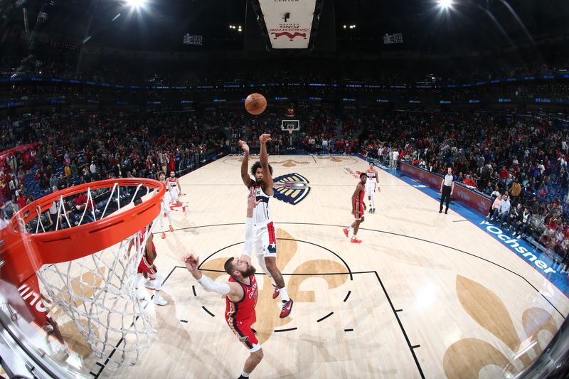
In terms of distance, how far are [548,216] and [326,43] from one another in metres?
7.33

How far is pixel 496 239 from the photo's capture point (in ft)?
23.5

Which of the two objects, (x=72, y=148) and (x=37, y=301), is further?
(x=72, y=148)

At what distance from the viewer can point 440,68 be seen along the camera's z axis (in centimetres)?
2188

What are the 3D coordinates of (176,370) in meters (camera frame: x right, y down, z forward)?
(-1.27, 2.12, 3.30)

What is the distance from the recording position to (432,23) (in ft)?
28.2

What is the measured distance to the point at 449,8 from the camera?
393 cm

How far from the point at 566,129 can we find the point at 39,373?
11.5 metres

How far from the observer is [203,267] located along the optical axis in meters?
5.67

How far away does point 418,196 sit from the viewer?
36.6 feet

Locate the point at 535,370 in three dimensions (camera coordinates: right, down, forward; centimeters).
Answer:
(169, 122, 189)

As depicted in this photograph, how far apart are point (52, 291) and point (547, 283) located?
4.40 meters

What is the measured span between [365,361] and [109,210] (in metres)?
5.53

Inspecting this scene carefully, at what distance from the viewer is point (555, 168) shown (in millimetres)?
6934

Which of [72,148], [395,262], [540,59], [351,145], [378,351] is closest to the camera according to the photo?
[540,59]

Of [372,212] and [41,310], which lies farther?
[372,212]

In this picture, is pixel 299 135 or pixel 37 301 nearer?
pixel 37 301

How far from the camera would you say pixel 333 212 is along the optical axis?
9.16 m

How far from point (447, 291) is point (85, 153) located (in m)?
11.5

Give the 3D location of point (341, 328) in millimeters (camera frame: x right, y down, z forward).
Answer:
(806, 1952, 3949)

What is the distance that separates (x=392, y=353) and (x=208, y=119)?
27.4m

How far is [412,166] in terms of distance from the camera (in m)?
14.7

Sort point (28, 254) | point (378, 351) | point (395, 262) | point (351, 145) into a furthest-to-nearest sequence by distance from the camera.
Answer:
point (351, 145) > point (395, 262) > point (378, 351) > point (28, 254)
